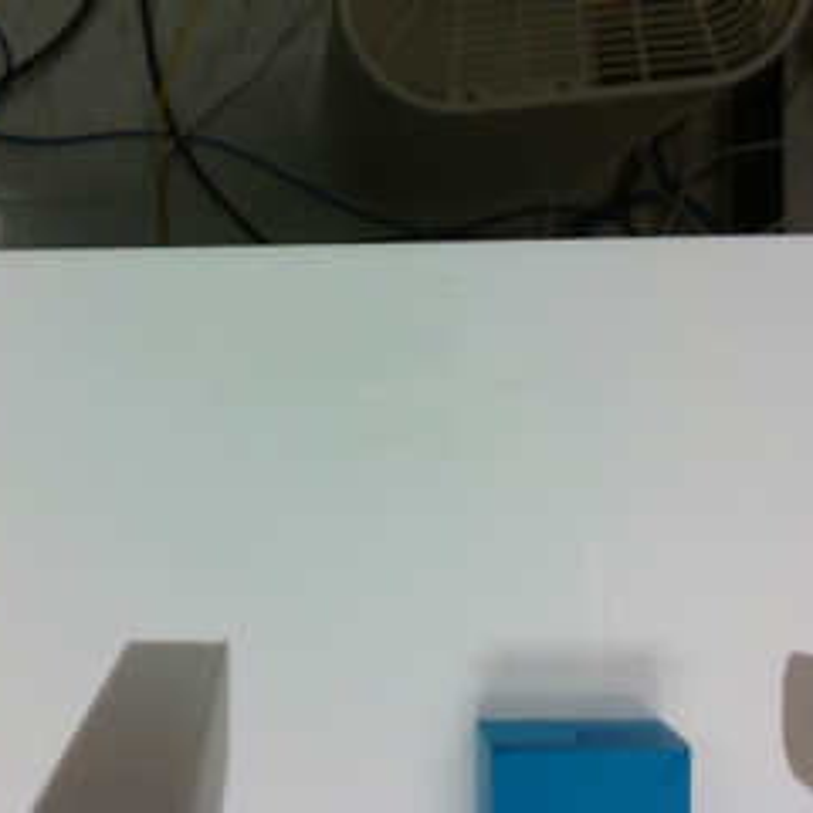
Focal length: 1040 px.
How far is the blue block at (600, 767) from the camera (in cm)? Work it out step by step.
True size ≈ 7.4 cm
Endpoints: (479, 767), (689, 767)
Size in the image = 689 - 479 = 210 px
Depth = focal length · true size / size in the image = 1040 · 7.4 / 210 = 36.6 cm
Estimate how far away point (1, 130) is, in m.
1.295
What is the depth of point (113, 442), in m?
0.404
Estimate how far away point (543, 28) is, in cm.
90.7
